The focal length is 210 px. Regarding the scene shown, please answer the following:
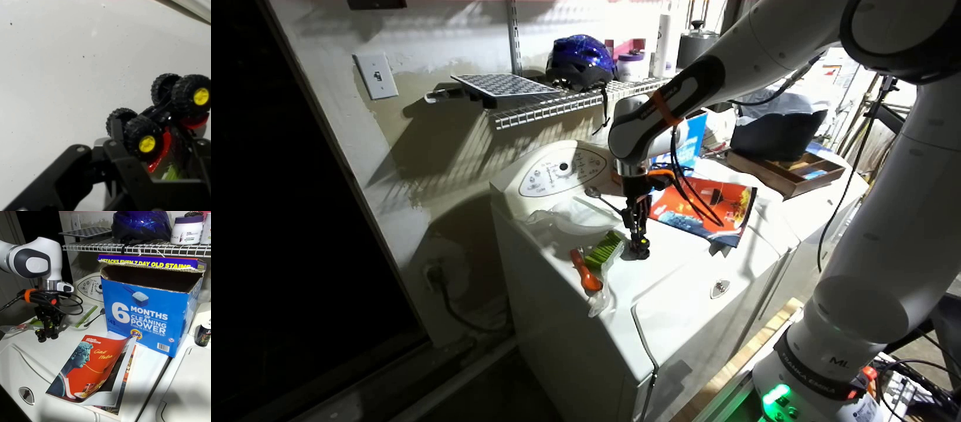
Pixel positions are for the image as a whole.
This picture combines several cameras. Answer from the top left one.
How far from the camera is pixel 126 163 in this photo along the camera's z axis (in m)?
0.098

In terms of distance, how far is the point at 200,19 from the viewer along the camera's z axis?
0.219 metres

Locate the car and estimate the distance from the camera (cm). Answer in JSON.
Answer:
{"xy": [164, 112], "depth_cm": 16.7}

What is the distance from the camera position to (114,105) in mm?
199

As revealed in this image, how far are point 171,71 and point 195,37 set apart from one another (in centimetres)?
4.0

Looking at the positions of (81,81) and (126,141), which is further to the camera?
(81,81)

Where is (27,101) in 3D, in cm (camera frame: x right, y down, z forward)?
(-6.8, -0.4, 18.9)

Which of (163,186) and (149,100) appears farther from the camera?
(149,100)

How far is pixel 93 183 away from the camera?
120 millimetres

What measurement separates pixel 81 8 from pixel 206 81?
12.0 centimetres

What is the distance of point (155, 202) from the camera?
0.239 feet

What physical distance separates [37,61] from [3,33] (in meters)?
0.035

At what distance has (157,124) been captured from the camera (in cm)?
16.6

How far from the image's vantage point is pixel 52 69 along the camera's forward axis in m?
0.190

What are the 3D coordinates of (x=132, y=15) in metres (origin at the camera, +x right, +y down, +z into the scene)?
(0.025, -0.081, 0.195)

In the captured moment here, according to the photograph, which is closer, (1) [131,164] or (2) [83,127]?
(1) [131,164]

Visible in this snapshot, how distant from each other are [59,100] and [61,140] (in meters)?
0.037

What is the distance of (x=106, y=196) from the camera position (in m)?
0.205
